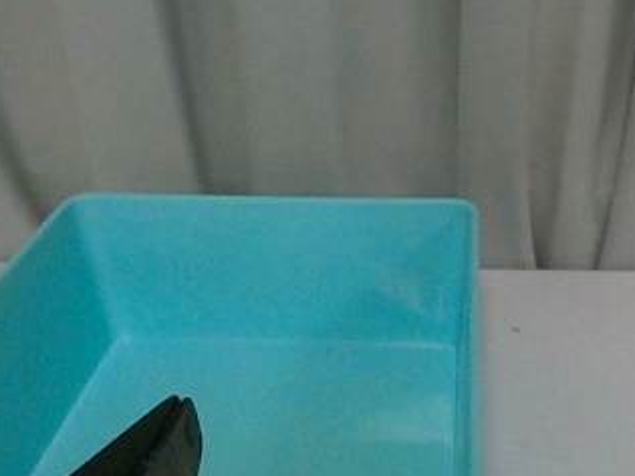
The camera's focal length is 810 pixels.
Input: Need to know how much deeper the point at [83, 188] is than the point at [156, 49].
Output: 8.4cm
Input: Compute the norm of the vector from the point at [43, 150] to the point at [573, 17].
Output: 36.1cm
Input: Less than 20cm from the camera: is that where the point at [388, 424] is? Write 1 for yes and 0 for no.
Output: 0
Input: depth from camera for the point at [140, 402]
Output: 48.0cm
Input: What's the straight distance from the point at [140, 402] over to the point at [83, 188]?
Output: 17.7cm
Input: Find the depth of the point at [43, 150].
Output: 57.6cm
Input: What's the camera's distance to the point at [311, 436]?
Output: 44.2cm
